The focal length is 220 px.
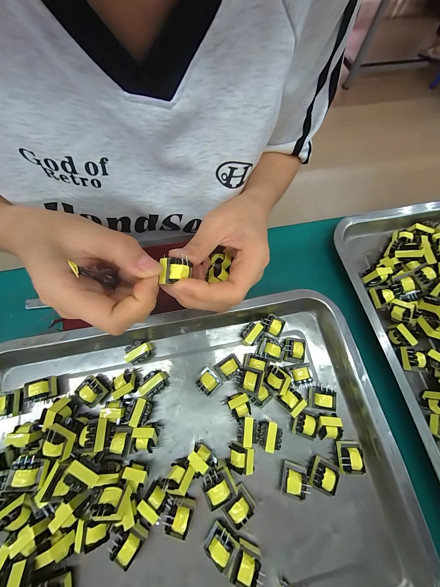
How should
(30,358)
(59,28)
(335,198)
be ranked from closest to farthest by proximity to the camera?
(59,28)
(30,358)
(335,198)

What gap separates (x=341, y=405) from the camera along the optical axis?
230mm

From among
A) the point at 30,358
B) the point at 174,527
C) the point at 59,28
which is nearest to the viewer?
the point at 59,28

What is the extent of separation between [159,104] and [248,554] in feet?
1.213

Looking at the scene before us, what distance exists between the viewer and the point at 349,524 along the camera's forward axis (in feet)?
0.644

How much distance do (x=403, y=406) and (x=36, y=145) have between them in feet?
1.327

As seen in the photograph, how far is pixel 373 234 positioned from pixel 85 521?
1.428 ft

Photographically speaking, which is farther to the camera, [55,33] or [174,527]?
[174,527]

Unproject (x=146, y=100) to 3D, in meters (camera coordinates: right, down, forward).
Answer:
(-0.058, -0.152, 0.173)

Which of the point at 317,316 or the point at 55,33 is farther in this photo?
the point at 317,316

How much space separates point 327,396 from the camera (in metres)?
0.216

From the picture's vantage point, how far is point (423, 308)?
0.796 ft

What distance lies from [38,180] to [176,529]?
13.17 inches

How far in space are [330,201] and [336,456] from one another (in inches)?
102.32

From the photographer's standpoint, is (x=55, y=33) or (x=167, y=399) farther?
(x=167, y=399)

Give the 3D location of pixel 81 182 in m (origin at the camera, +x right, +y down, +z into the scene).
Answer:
(-0.133, -0.106, 0.212)

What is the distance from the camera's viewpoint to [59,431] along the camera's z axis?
0.179 metres

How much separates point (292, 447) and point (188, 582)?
13.6cm

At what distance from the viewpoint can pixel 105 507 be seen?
0.163 m

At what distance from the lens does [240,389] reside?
8.31 inches

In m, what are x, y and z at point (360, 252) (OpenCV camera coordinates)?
(0.185, -0.055, 0.290)

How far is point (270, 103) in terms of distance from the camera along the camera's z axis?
0.192 meters

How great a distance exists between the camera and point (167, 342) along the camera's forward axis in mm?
252
